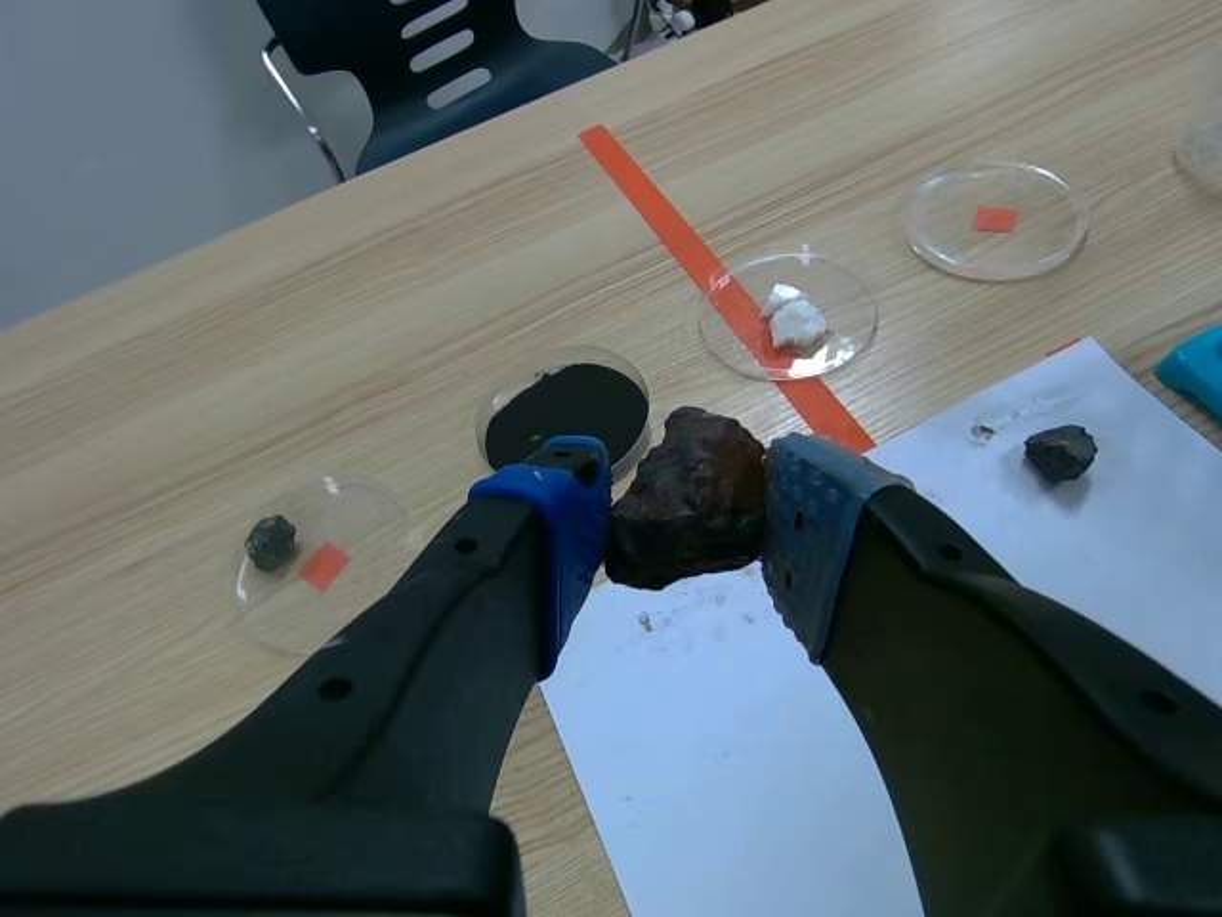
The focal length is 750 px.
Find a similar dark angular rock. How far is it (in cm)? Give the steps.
Location: (270, 543)
Edges: (252, 562), (290, 524)
Apparent span = √((290 - 252)² + (562 - 524)²) = 54 px
Physical span ≈ 2.5 cm
Depth = focal length · physical span / apparent span = 750 · 2.5 / 54 = 34.7 cm
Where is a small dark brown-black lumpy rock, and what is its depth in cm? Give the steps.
Location: (1062, 453)
Edges: (1055, 428), (1069, 479)
Apparent span = √((1069 - 1055)² + (479 - 428)²) = 53 px
Physical span ≈ 2.3 cm
Depth = focal length · physical span / apparent span = 750 · 2.3 / 53 = 32.5 cm
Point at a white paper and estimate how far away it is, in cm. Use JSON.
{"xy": [728, 774], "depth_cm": 28.0}
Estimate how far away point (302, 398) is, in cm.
43.1
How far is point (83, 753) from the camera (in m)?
0.33
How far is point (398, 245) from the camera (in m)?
0.49
